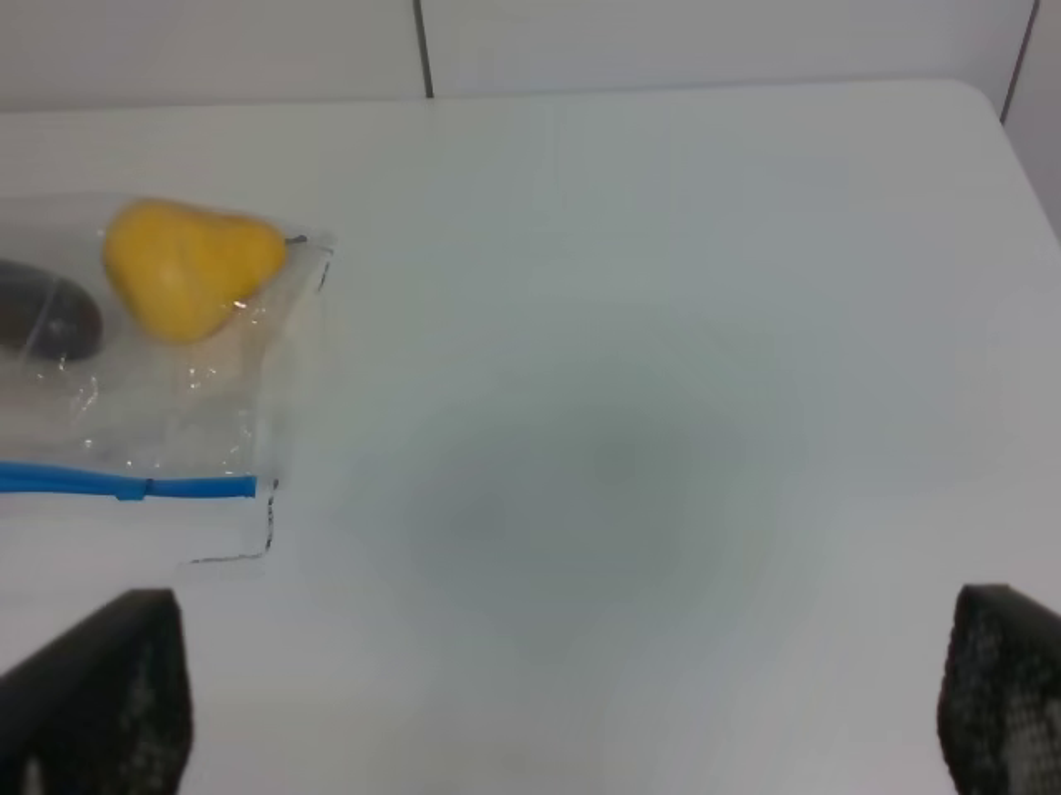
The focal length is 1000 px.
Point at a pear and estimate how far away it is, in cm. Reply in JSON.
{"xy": [186, 264], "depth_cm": 48.9}
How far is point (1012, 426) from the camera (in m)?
0.46
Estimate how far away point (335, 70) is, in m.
0.67
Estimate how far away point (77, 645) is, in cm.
10.1
